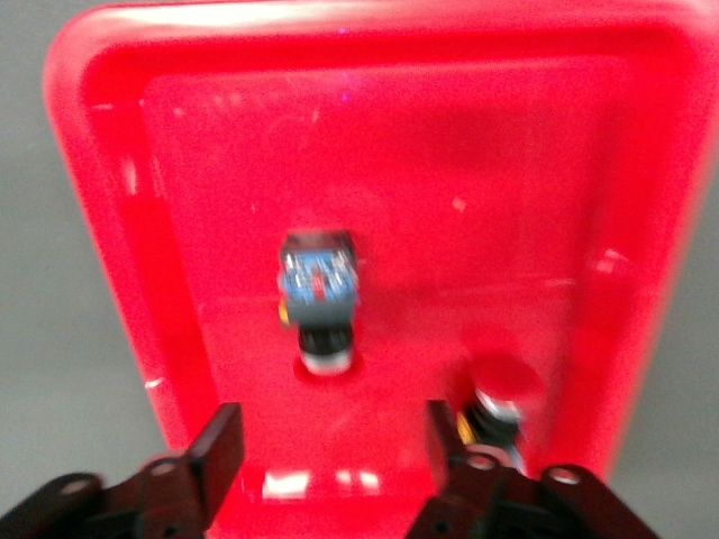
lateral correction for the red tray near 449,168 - Right.
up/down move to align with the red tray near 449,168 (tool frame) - Up 0.11 m.
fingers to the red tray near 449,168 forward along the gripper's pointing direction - 0.06 m.
